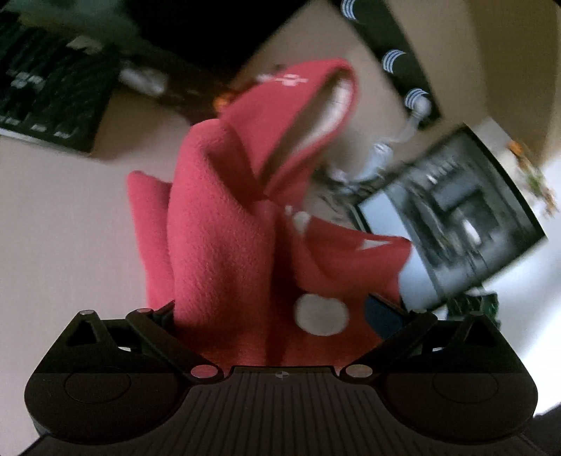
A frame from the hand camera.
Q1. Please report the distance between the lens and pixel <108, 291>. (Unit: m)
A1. 0.164 m.

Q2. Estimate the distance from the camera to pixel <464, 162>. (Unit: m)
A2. I'd estimate 0.506 m.

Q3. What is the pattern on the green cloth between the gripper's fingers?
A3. The cloth is red, not green.

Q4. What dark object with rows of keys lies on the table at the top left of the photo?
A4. Keyboard

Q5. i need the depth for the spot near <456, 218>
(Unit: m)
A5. Looks like 0.515 m.

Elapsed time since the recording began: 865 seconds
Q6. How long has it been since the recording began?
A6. 865 seconds

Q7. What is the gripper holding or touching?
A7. The gripper is touching a piece of red fabric.

